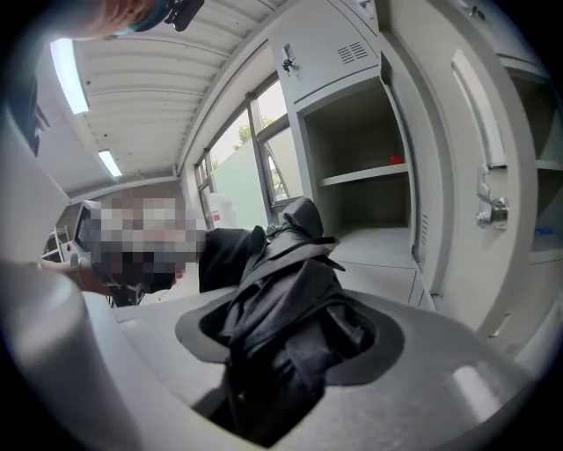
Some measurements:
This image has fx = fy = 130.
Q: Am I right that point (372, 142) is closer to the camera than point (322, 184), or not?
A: no
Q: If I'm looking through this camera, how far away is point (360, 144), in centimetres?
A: 54.7 cm
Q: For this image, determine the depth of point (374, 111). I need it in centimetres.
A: 32.9 cm
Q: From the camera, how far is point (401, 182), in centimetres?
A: 48.5 cm
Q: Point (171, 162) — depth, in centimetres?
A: 290.8 cm
